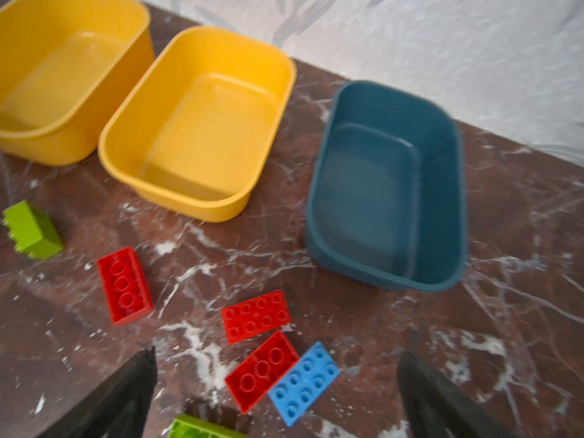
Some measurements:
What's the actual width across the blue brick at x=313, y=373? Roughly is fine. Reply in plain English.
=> About 34 millimeters.
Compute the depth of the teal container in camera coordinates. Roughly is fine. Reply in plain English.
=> Around 316 millimeters.
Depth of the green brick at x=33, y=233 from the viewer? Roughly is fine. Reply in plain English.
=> That's 237 millimeters.
